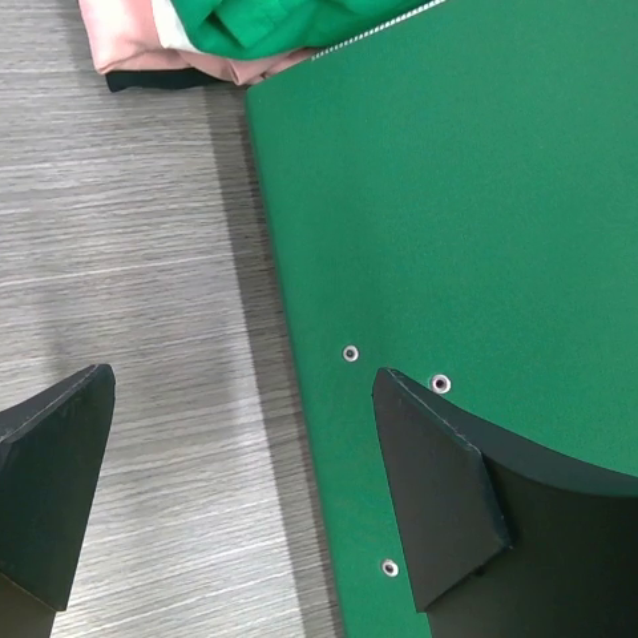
On which side of the gripper's jaws does the flat dark-green folder at [475, 200] appear in the photo, left or right?
right
is the green t-shirt at [262, 20] within 17 centimetres of the gripper fingertips, measured straight-line? (yes/no)
yes
To get to the flat dark-green folder at [475, 200], does the green t-shirt at [262, 20] need to travel up or down in the frame?
down
